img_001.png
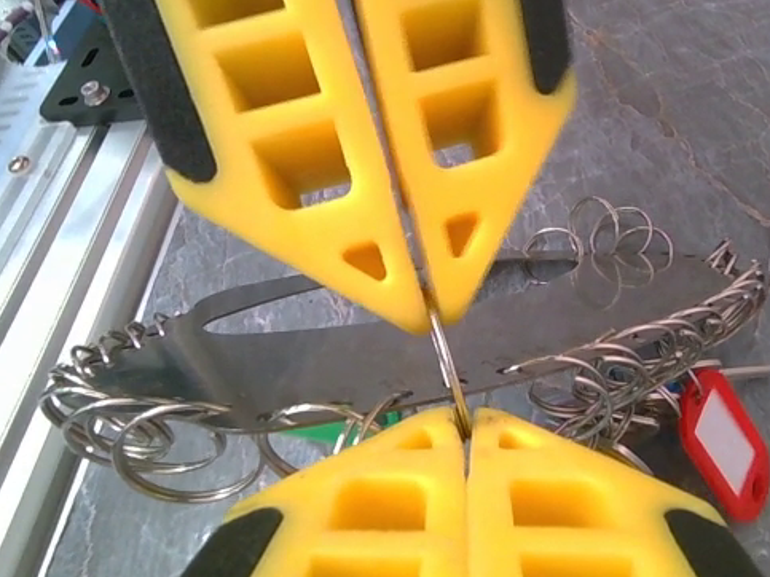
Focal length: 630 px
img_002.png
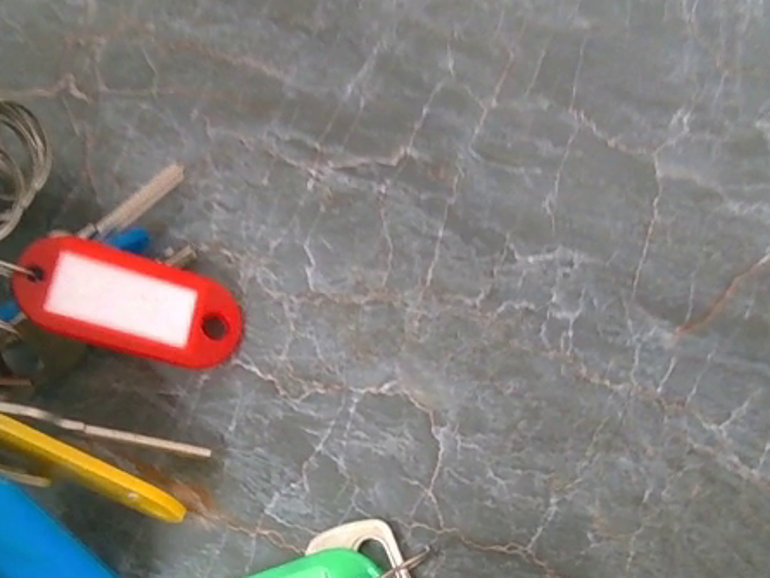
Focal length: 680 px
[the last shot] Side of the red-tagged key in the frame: left.
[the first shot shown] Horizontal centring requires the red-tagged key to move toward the left.
